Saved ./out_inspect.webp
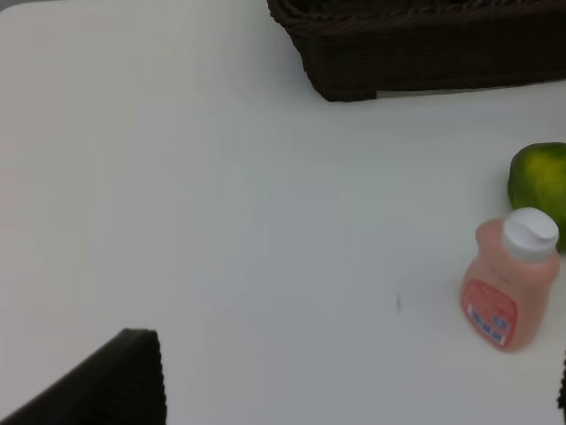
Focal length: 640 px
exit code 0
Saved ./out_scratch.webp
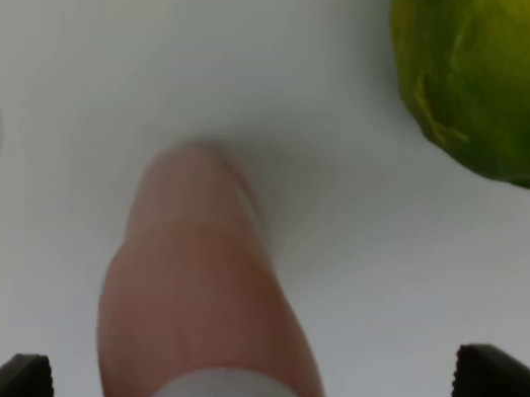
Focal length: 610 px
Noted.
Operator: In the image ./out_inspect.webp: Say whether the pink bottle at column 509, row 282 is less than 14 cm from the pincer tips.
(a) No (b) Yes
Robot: (a) No
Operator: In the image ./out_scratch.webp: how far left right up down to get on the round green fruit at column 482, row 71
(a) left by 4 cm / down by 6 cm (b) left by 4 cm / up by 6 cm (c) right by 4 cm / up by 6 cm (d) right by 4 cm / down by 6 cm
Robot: (c) right by 4 cm / up by 6 cm
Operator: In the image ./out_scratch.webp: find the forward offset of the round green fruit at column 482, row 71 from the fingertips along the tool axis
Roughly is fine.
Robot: 2 cm
